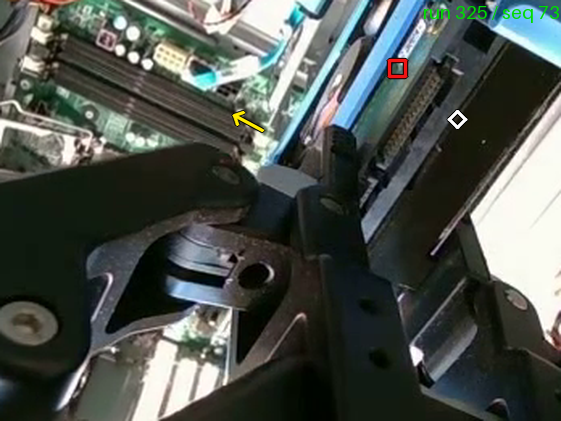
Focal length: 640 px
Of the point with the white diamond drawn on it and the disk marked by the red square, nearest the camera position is the point with the white diamond drawn on it.
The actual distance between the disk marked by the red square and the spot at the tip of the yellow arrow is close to 0.288 meters.
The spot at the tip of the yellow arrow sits 0.437 meters from the camera.
